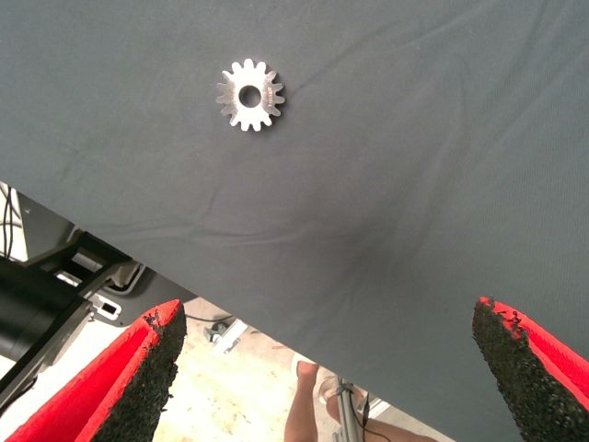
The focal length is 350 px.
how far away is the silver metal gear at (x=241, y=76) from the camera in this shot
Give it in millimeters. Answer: The depth is 269 millimeters.
